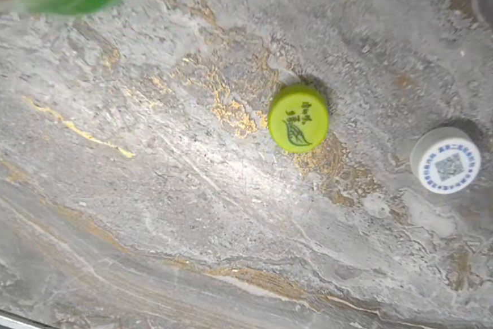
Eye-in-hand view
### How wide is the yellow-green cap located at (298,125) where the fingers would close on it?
3.0cm

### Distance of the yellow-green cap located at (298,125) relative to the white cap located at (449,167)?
7.8cm

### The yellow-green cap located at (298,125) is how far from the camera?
18.5cm

